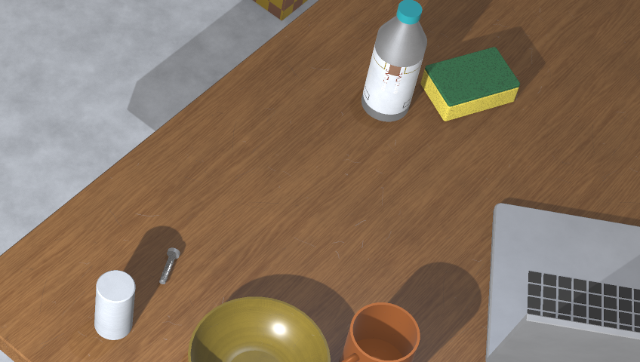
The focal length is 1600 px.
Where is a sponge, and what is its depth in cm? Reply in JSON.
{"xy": [469, 84], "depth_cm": 211.9}
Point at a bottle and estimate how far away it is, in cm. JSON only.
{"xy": [395, 64], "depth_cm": 202.0}
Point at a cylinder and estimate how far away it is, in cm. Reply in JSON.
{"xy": [114, 305], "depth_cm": 179.1}
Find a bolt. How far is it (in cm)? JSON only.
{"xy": [169, 263], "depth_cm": 191.3}
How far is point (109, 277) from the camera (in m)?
1.81
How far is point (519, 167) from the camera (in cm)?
209.3
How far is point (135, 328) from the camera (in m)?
1.87
